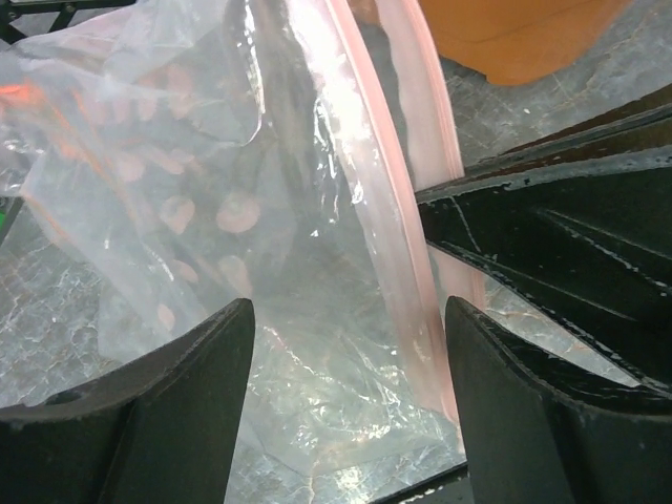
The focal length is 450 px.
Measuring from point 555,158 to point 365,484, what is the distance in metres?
0.30

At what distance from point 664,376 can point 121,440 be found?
0.12m

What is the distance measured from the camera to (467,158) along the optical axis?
34.6 centimetres

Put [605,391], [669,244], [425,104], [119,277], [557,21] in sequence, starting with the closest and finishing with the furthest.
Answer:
[605,391] → [669,244] → [425,104] → [557,21] → [119,277]

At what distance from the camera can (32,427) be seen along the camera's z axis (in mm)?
49

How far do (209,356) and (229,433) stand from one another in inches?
1.13

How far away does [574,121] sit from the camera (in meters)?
0.34

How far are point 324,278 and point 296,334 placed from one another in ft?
0.16

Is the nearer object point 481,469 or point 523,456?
point 523,456

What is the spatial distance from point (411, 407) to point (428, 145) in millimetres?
255

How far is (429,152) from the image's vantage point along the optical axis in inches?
4.85

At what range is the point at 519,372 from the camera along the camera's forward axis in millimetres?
85

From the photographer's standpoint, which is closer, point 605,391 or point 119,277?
point 605,391

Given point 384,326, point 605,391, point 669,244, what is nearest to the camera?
point 605,391

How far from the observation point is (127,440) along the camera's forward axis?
2.66 inches

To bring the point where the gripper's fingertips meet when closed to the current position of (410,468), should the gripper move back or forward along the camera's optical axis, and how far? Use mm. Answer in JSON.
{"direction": "forward", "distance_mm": 180}

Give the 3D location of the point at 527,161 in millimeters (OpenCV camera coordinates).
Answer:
(46, -22, 108)

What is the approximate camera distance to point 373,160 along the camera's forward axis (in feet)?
0.38

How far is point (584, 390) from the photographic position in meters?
0.07

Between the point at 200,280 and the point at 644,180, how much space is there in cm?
31.9

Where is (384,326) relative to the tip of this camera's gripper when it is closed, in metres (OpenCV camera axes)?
(0.032, 0.035, 0.182)

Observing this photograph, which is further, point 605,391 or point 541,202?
point 541,202

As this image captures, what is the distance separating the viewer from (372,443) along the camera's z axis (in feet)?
1.10

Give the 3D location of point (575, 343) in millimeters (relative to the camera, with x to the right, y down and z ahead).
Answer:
(174, 67, 321)

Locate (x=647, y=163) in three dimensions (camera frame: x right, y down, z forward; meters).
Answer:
(0.062, -0.018, 0.087)

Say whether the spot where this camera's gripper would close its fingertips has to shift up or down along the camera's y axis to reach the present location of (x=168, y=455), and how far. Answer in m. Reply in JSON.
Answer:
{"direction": "down", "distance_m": 0.017}

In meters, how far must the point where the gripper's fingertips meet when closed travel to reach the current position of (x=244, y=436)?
0.24
